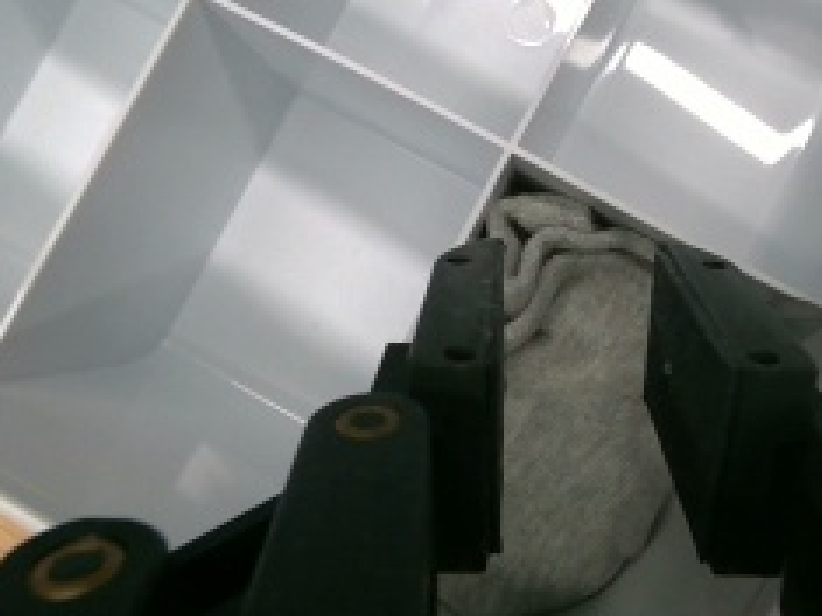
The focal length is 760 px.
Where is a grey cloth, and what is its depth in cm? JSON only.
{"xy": [585, 484], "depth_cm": 15.2}
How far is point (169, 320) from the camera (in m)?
0.177
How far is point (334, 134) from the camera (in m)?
0.181
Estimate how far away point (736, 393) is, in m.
0.073
